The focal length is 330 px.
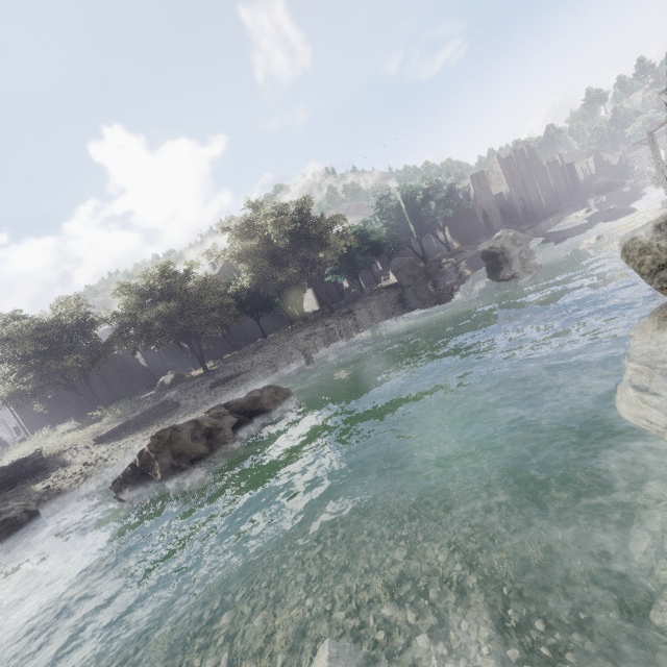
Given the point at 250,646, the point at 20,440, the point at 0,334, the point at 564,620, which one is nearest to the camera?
the point at 564,620

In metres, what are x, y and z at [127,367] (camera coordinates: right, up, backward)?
(-20.19, -3.32, -32.72)

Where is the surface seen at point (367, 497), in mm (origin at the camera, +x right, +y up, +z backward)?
(688, -3336, -6777)

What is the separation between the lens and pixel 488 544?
4801 mm

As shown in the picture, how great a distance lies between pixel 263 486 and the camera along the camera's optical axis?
9.27m

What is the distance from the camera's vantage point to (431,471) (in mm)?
6949

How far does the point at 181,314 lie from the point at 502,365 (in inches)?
766

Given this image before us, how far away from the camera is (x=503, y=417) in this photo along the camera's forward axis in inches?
315

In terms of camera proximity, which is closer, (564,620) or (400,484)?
(564,620)

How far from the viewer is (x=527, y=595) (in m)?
4.04

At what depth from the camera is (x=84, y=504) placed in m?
11.8

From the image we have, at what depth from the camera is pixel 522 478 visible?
6008 millimetres

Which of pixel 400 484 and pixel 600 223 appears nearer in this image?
pixel 400 484

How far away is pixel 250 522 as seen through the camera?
7.69m

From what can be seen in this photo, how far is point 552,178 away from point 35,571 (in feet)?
276

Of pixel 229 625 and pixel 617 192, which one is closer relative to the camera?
pixel 229 625

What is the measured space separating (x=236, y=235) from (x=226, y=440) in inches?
1034

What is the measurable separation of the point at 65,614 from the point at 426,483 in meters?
7.75

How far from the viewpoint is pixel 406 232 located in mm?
45031

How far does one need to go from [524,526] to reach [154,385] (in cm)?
3491

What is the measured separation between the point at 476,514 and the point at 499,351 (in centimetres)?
781

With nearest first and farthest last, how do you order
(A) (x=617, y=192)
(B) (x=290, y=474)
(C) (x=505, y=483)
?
(C) (x=505, y=483) < (B) (x=290, y=474) < (A) (x=617, y=192)

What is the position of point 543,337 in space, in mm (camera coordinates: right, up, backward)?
(7202, -125, -11438)
